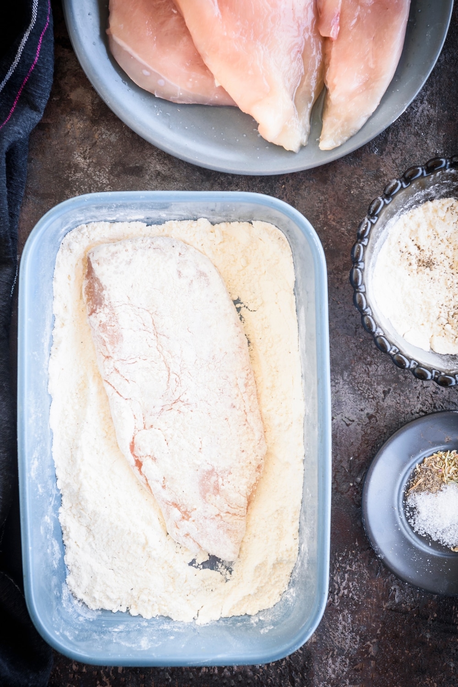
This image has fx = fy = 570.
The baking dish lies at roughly 316 mm from the camera.
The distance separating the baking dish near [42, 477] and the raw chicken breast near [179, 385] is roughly 91 mm.
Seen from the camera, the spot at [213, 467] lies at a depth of 318 mm.
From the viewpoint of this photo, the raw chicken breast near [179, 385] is 316 mm away.
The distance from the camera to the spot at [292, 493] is 320 mm.
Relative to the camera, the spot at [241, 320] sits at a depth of 331 mm.
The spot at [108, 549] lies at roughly 317 mm from the camera.
